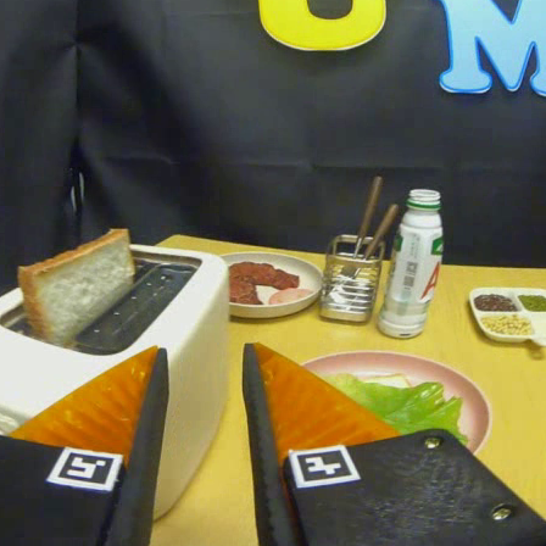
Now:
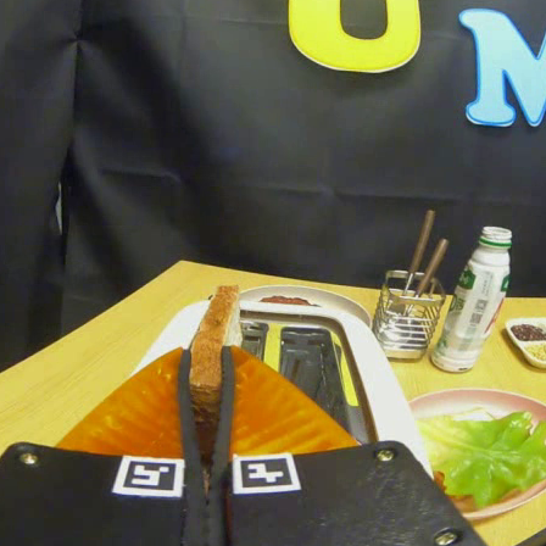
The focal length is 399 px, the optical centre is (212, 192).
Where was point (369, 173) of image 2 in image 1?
[344, 147]
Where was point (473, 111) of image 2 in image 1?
[447, 80]
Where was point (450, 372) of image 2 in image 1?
[392, 337]
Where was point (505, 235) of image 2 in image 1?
[431, 197]
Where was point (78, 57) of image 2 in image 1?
[78, 59]
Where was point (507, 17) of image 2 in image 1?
out of view
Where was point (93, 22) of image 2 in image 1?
[88, 26]
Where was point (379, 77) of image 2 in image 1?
[349, 54]
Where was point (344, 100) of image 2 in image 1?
[316, 78]
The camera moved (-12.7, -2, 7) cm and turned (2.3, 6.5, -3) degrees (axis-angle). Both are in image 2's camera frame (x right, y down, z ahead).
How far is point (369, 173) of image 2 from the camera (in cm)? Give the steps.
In image 1: (344, 147)
Lens distortion: too large to triangulate
Estimated depth ~ 75.9 cm
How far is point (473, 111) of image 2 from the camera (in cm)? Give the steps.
In image 1: (447, 80)
Lens distortion: too large to triangulate
Estimated depth ~ 68.6 cm
